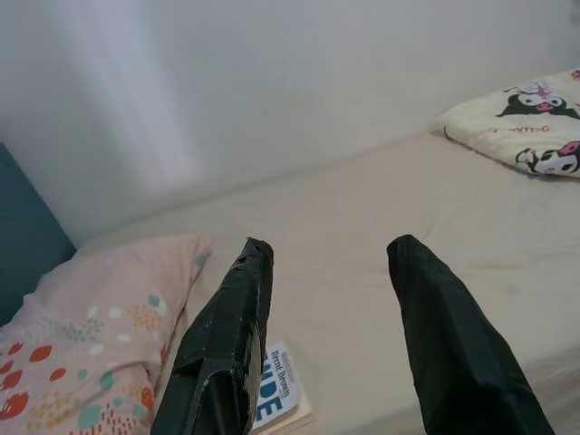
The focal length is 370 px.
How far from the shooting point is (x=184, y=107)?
1.09 m

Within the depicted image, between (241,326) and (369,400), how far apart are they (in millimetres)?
536

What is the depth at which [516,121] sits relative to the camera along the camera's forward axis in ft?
3.41

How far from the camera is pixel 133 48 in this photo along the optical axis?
99.4 cm

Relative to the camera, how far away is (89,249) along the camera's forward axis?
1105 millimetres

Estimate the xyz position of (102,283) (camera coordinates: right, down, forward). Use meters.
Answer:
(-0.357, 0.121, 0.694)

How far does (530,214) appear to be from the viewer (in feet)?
2.59

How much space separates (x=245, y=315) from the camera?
0.235 feet

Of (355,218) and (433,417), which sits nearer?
(433,417)

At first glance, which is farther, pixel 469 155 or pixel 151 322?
pixel 469 155

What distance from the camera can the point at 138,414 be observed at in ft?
1.68

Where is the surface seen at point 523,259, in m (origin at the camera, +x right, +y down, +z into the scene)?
(0.426, 0.076, 0.684)

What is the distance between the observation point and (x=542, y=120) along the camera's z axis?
1022 mm

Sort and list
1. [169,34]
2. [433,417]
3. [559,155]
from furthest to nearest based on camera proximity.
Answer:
[169,34] → [559,155] → [433,417]

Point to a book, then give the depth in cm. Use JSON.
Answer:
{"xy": [276, 391], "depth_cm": 55.7}

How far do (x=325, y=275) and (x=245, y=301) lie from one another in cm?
70.6

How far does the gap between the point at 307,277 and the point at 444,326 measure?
0.71 m

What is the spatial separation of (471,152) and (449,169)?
0.376ft
